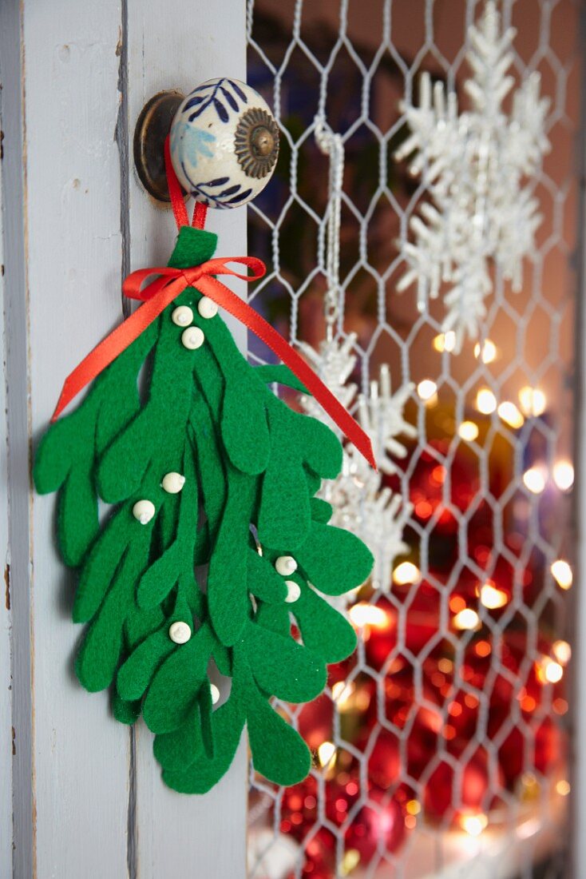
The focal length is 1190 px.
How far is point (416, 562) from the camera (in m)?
0.55
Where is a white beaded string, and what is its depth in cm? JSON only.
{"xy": [334, 219], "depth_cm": 48.9}
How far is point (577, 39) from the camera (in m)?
0.58
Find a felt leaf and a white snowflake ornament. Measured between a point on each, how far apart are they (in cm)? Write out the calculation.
Felt leaf: pixel (156, 412), depth ≈ 38.3 cm
White snowflake ornament: pixel (356, 473), depth ≈ 50.4 cm
Difference in the image plane ≈ 7.4 cm
Depth difference = 50.4 - 38.3 = 12.1 cm
Distance = √(difference in the image plane² + depth difference²) = √(7.4² + 12.1²) = 14.2 cm
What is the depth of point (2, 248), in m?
0.39
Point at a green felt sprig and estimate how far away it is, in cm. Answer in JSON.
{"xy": [201, 544], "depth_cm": 40.3}
